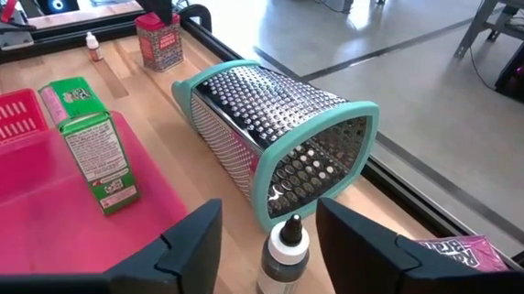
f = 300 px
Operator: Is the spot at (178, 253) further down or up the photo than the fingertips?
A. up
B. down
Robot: B
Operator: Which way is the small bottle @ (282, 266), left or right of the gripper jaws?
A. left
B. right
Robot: B
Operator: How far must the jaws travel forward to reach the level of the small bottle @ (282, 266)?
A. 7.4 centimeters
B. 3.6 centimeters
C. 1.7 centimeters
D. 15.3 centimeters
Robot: A
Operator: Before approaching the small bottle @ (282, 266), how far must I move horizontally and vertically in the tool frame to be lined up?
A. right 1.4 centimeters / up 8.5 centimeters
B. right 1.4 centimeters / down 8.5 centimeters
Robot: B
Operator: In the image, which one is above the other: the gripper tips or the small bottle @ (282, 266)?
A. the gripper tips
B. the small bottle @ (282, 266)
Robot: A
